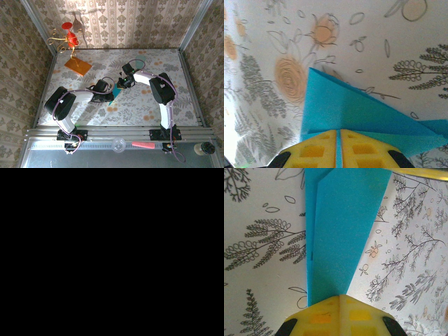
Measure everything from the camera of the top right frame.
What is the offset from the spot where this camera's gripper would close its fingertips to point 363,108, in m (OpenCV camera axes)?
(0.015, -0.021, -0.011)

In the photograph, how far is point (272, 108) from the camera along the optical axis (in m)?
0.147

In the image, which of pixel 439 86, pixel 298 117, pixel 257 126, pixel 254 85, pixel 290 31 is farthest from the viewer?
pixel 257 126

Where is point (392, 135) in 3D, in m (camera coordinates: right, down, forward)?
(0.032, 0.030, 0.078)

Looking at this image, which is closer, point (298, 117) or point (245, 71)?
point (298, 117)

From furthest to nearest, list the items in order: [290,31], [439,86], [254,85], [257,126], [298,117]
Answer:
[257,126], [254,85], [298,117], [290,31], [439,86]

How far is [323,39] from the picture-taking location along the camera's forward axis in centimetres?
8.5

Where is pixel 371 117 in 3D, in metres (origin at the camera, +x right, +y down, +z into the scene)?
(0.021, 0.020, 0.081)

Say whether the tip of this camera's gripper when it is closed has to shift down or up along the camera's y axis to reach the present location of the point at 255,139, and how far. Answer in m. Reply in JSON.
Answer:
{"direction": "down", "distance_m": 0.050}

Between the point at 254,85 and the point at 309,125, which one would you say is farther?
the point at 254,85

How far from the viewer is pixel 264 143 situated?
0.193 meters

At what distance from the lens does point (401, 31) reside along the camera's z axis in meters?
0.060

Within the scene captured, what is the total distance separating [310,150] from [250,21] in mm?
122

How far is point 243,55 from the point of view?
0.148 m

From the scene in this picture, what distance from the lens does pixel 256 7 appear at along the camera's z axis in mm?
111

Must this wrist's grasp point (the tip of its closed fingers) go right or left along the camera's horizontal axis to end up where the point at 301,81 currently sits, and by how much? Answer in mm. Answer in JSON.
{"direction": "left", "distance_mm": 29}

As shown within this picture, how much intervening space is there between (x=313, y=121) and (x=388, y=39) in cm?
8.2

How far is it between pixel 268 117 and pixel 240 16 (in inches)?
4.28

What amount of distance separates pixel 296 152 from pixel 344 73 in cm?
4.9

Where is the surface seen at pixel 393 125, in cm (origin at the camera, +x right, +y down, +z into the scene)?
(3.2, 2.3, 7.6)

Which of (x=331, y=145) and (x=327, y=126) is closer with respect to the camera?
(x=331, y=145)

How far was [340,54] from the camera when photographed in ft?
0.266

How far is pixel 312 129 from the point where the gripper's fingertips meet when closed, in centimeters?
3.2

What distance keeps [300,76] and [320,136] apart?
5.0 centimetres

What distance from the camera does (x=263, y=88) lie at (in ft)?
0.475

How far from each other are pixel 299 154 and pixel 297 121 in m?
0.069

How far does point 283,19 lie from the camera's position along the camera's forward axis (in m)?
0.098
